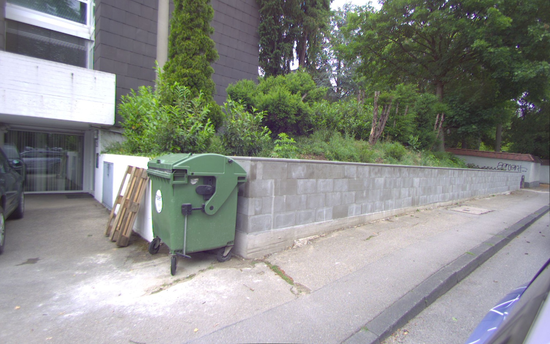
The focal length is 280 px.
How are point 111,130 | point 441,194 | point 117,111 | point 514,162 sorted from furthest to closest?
point 514,162 > point 441,194 > point 111,130 > point 117,111

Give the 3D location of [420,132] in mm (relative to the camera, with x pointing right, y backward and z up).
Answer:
(7192, -13745, 1705)

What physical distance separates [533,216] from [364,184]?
599 centimetres

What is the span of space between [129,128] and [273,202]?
4502mm

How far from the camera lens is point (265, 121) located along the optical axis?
25.4 ft

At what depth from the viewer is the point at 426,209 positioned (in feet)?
26.3

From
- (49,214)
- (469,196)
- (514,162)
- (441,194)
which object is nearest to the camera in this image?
(49,214)

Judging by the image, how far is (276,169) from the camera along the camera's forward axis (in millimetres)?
4371

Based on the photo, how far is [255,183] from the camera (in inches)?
161

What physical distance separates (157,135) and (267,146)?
294 cm

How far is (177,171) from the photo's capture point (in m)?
3.34

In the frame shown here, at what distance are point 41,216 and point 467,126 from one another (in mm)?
20751

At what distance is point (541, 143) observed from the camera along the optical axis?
19911mm

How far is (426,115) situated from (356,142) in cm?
631

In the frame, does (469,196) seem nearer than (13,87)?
No

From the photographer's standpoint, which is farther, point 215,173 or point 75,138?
point 75,138

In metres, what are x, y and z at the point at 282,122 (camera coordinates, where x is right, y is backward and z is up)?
(0.28, -7.18, 1.12)

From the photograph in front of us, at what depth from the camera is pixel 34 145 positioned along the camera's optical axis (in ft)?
29.5

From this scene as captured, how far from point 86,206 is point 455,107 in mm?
19394

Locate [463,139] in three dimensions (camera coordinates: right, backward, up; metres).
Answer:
(15.29, -22.59, 2.26)

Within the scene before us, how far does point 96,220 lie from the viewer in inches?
229

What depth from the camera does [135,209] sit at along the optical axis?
14.7 ft
